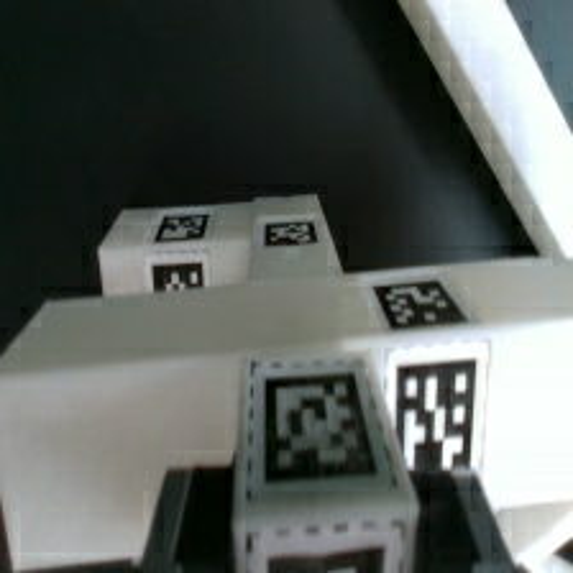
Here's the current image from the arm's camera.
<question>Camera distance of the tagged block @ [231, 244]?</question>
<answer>170 millimeters, roughly.</answer>
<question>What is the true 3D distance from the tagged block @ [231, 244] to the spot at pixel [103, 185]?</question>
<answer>Straight line: 64 millimeters.</answer>
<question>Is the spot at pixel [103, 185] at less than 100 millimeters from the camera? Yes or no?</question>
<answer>no</answer>
